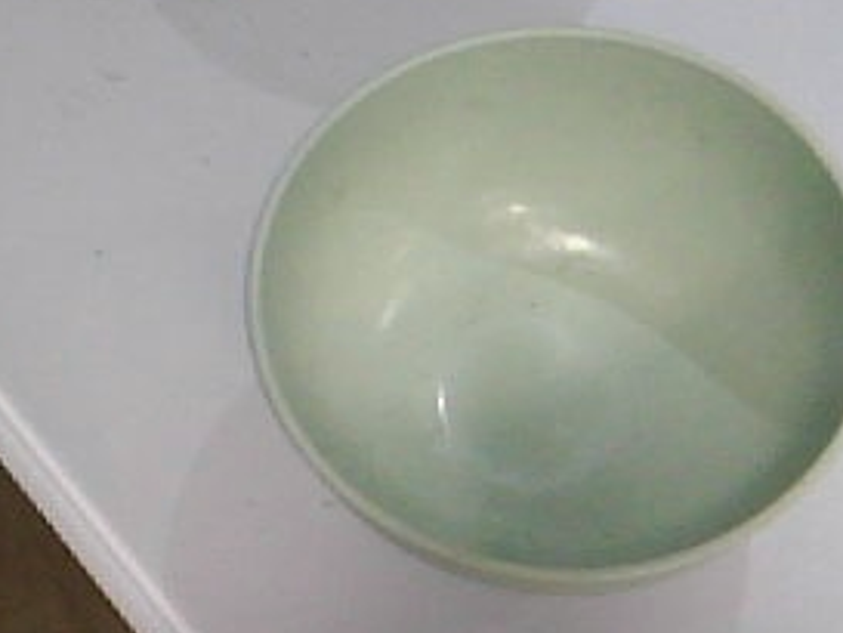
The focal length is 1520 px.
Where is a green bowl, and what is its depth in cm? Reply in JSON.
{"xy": [563, 307], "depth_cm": 37.6}
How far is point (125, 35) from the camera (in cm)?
42.8
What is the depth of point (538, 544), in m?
0.349
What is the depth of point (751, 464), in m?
0.341
